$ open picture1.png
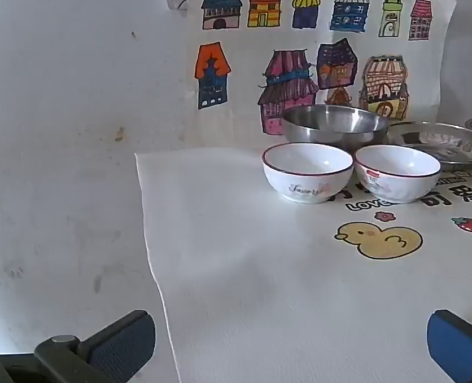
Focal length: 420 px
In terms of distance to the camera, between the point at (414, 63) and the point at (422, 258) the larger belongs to the point at (414, 63).
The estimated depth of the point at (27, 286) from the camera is 560 millimetres.
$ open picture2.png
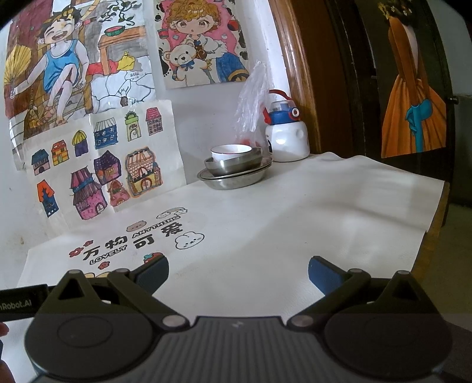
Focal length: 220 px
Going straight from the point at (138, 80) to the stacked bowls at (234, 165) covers 304 millimetres.
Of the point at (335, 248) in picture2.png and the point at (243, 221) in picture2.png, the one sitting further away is the point at (243, 221) in picture2.png.
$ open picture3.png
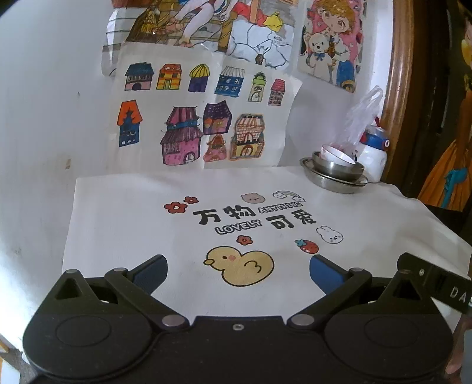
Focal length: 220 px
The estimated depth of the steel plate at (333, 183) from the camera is 429 millimetres.
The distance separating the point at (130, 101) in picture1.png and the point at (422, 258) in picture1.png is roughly 373 millimetres.
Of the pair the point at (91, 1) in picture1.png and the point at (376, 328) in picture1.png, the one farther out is the point at (91, 1) in picture1.png.
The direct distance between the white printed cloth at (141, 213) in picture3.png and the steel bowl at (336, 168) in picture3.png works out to 378 millimetres.
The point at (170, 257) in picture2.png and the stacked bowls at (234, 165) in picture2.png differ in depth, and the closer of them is the point at (170, 257) in picture2.png.
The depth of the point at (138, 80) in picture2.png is 403 millimetres.
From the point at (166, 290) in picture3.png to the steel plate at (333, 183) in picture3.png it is 381 millimetres.
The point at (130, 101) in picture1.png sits 499 millimetres from the camera.
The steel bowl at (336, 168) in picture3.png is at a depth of 429 millimetres.
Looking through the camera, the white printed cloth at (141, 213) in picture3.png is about 274 millimetres away.
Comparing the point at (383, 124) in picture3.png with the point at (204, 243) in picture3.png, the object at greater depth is the point at (383, 124) in picture3.png.
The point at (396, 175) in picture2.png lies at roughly 333 millimetres from the camera.
